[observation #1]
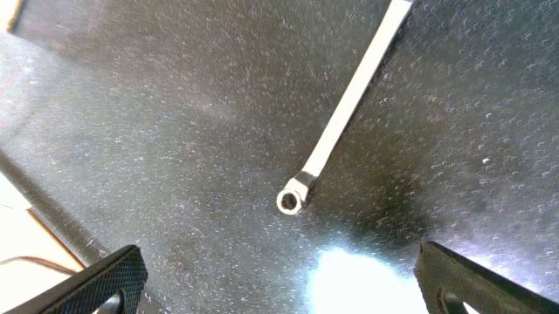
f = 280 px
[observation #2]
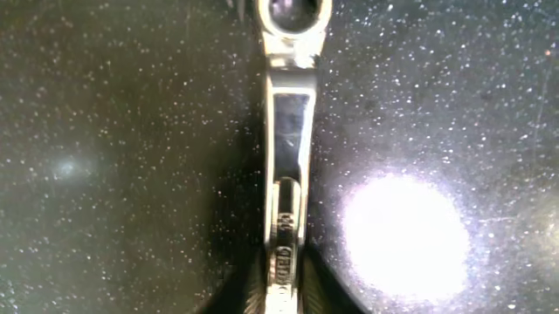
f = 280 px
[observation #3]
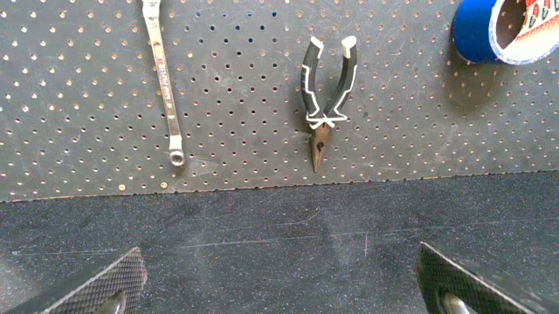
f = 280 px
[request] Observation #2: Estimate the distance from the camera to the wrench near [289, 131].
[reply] 8.2 cm
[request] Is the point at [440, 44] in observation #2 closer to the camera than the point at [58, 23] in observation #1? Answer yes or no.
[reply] Yes
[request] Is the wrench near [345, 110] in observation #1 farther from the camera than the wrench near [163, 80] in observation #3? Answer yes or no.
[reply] No
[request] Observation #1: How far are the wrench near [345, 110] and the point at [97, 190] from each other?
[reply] 26.2 cm
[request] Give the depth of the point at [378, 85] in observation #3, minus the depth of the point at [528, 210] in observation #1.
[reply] 17.5 cm
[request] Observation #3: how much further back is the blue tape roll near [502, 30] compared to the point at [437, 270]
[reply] 23.3 cm
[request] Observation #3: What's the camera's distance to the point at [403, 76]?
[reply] 33.3 cm
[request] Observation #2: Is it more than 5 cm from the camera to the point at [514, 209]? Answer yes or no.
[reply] Yes
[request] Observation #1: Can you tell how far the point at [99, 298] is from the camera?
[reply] 7.8 cm
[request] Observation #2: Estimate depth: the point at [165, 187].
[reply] 9.6 cm
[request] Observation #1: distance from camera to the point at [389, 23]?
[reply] 19.1 cm
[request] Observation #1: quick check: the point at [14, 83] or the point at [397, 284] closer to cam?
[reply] The point at [397, 284]
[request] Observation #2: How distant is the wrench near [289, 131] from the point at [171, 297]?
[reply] 7.3 cm
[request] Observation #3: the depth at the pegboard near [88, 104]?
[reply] 31.2 cm
